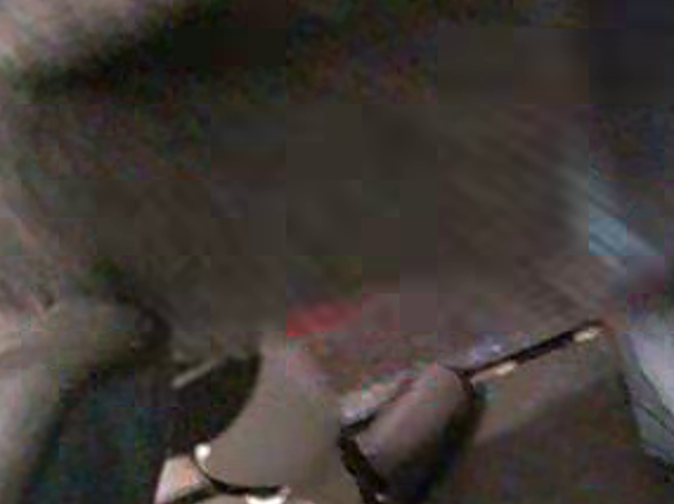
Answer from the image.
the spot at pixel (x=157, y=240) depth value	10 cm
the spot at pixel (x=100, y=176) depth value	9 cm
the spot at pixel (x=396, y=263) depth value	10 cm
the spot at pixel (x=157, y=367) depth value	10 cm
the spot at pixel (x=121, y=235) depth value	10 cm
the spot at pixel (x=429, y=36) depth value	9 cm
